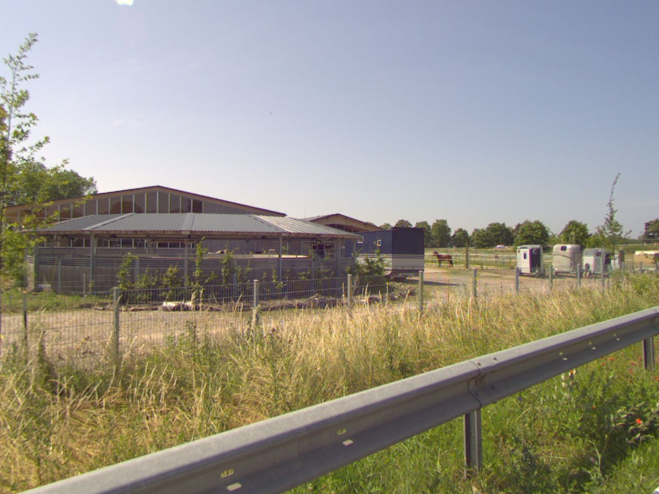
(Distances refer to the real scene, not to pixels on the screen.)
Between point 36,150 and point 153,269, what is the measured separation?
13.6 meters

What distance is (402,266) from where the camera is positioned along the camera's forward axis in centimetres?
3523

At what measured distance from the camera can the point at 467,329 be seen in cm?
1020

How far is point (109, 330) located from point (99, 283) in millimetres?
8401

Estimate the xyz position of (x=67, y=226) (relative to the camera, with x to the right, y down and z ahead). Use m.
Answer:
(-11.43, -0.86, 21.02)

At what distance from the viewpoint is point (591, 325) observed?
9.81 m

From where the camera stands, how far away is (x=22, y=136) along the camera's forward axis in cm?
641

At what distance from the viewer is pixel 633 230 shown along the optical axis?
948 inches

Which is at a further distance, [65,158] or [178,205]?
[178,205]

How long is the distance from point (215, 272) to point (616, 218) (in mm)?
17935

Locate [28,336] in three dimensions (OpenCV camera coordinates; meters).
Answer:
(-7.27, 2.10, 11.56)

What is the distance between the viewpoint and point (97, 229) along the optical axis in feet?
65.0

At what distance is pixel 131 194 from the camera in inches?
1825

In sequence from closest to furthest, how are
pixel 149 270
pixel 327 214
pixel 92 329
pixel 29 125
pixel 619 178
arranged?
pixel 29 125, pixel 92 329, pixel 149 270, pixel 619 178, pixel 327 214

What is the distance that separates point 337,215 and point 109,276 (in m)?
33.3

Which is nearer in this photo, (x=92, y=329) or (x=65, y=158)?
(x=65, y=158)

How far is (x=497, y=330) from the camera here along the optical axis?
9630 millimetres

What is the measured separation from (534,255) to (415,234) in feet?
51.0

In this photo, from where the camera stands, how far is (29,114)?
22.2 feet

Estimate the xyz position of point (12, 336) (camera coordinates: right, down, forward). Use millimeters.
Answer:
(-7686, 2106, 11555)

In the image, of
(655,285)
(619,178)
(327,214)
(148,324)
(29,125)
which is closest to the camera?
(29,125)

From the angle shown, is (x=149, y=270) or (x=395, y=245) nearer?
(x=149, y=270)

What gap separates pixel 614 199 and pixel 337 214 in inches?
1165
